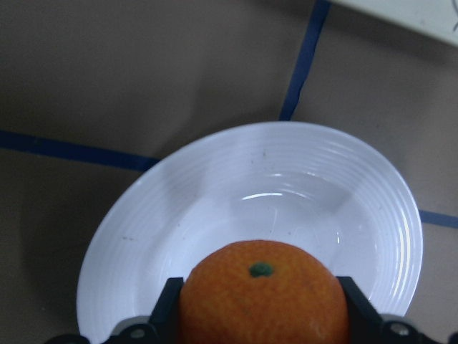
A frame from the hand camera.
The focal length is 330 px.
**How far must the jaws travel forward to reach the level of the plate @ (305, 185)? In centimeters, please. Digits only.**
5.0

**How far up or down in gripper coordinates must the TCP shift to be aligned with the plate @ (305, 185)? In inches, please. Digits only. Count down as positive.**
-1.7

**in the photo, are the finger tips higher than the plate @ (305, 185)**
no

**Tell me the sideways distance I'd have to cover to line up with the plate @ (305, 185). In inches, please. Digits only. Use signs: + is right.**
+1.3

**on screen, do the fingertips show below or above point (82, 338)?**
above

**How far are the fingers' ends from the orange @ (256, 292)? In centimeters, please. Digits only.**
4.0

